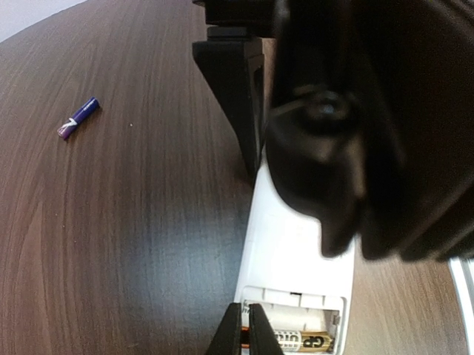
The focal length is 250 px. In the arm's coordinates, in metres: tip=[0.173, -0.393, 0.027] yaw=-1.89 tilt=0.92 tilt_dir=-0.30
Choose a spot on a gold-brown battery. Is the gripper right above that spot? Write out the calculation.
Gold-brown battery: at (308, 342)
Spot straight below the gripper: (247, 313)
Gap right in the image ≈ 0.028 m
Gap up in the image ≈ -0.014 m
Image right, in the arm's axes = (cos(yaw), sin(yaw)) = (cos(-1.89), sin(-1.89)) = (-0.314, -0.949)
Image up, in the arm's axes = (-sin(yaw), cos(yaw)) = (0.949, -0.314)
Move = gap right × image right + gap up × image up = 0.028 × (-0.314, -0.949) + (-0.014) × (0.949, -0.314) = (-0.022, -0.022) m
New position = tip + move = (0.173, -0.393) + (-0.022, -0.022) = (0.151, -0.415) m
Length of the move = √((-0.022)² + (-0.022)²) = 0.031 m
Lined up (within 0.02 m)? 0.031 ≥ 0.02, so no
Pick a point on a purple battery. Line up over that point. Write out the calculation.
Purple battery: at (91, 105)
Spot straight below the gripper: (247, 313)
Gap right in the image ≈ -0.128 m
Gap up in the image ≈ 0.143 m
Image right, in the arm's axes = (cos(yaw), sin(yaw)) = (cos(-1.89), sin(-1.89)) = (-0.314, -0.949)
Image up, in the arm's axes = (-sin(yaw), cos(yaw)) = (0.949, -0.314)
Move = gap right × image right + gap up × image up = -0.128 × (-0.314, -0.949) + 0.143 × (0.949, -0.314) = (0.176, 0.077) m
New position = tip + move = (0.173, -0.393) + (0.176, 0.077) = (0.349, -0.316) m
Length of the move = √(0.176² + 0.077²) = 0.192 m
Already lined up (within 0.02 m)? 0.192 ≥ 0.02, so no
